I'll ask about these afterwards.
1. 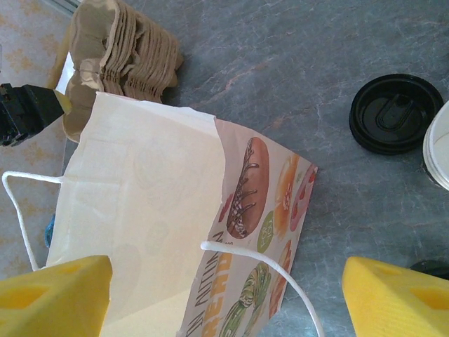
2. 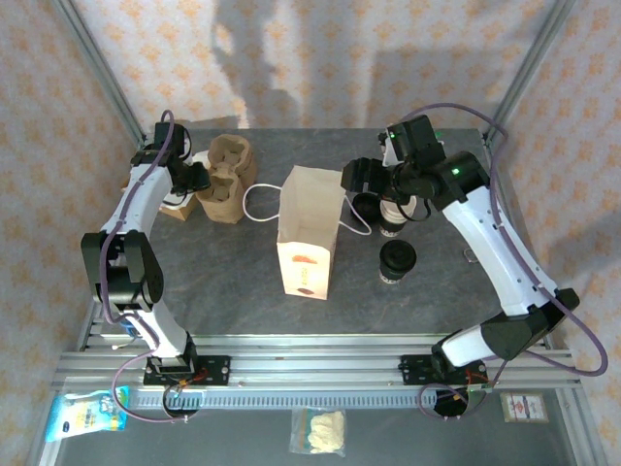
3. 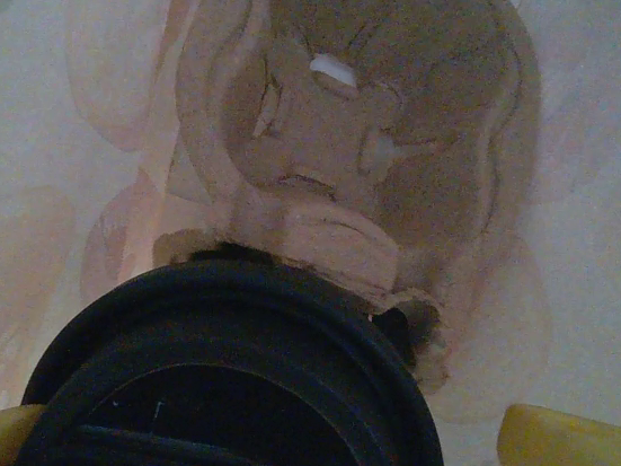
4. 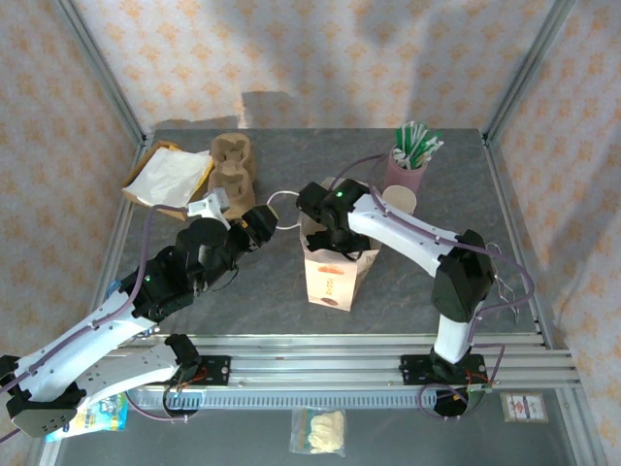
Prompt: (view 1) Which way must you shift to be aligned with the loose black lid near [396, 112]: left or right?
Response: Right

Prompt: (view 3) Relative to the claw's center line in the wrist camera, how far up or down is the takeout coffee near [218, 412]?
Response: Up 1.0 cm

